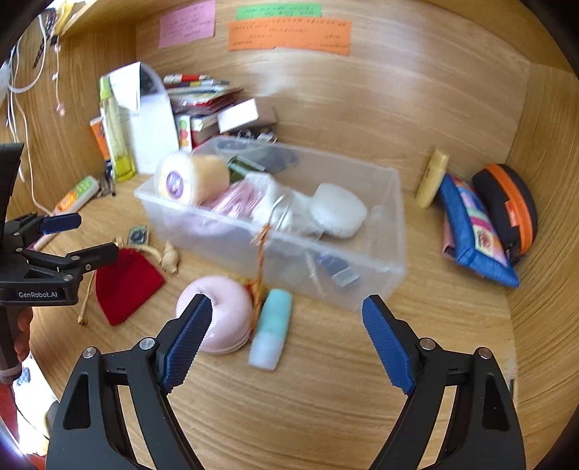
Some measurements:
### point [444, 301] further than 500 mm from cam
No.

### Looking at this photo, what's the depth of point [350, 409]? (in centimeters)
13.0 cm.

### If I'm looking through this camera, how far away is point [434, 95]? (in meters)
0.232 m.

